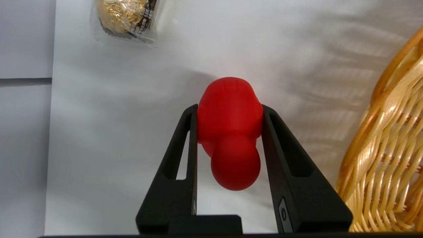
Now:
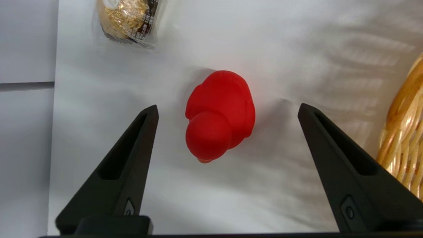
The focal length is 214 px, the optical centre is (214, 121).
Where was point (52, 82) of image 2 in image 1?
[49, 79]
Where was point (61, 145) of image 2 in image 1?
[59, 143]
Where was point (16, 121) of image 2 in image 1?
[13, 118]
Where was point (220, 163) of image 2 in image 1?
hidden
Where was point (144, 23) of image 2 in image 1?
[144, 18]
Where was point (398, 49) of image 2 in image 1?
[393, 39]
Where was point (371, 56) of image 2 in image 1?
[367, 46]
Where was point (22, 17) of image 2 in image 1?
[19, 13]
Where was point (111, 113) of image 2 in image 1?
[110, 109]
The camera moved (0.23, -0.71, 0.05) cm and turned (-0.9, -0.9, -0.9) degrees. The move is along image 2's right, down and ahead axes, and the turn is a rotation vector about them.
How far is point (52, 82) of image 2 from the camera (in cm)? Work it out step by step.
Match in image 1: (49, 79)
Lens distortion: small
Without the rotation = (49, 79) rotated by (0.9, 0.9, 0.9) degrees = (54, 73)
Disparity in y = 73 - 82 = -9 px, too small to triangulate
Depth by eye ≈ 19.1 cm
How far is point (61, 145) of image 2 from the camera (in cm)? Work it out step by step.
Match in image 1: (59, 143)
Lens distortion: small
Without the rotation = (59, 143) rotated by (0.9, 0.9, 0.9) degrees = (64, 137)
Disparity in y = 137 - 145 = -8 px, too small to triangulate
Depth by eye ≈ 20.2 cm
